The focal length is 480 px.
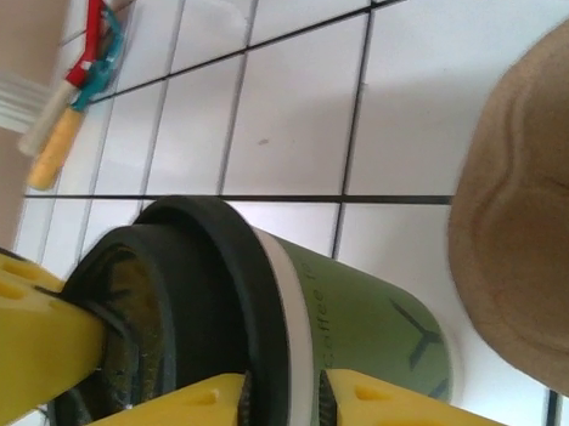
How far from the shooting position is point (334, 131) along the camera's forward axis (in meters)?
0.245

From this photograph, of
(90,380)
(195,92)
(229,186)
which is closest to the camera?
(90,380)

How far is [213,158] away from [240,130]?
29mm

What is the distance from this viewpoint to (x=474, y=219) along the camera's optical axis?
14.0 centimetres

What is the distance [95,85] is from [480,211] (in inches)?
17.12

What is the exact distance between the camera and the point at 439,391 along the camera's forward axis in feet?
0.490

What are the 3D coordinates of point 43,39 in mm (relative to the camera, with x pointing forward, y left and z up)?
(665, 338, 243)

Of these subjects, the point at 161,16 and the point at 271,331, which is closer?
the point at 271,331

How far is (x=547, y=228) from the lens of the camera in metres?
0.145

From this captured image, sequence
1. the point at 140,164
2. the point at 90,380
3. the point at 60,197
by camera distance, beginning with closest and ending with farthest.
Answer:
the point at 90,380, the point at 140,164, the point at 60,197

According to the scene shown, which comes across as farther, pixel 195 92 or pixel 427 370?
pixel 195 92

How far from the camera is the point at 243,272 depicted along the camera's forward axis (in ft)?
0.322

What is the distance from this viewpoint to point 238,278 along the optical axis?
0.097 metres

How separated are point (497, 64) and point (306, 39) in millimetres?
118

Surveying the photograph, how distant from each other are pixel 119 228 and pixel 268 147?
17.0cm

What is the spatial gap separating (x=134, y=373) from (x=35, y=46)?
0.679 metres

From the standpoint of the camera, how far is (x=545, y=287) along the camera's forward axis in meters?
0.144

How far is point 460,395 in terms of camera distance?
174mm

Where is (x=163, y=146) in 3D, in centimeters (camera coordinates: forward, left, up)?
(36.8, 9.3, 5.1)

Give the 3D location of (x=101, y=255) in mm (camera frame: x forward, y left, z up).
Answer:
(123, 47, -11)

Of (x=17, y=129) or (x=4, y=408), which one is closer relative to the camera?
(x=4, y=408)

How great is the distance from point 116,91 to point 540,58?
0.399 meters

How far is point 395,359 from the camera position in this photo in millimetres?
127
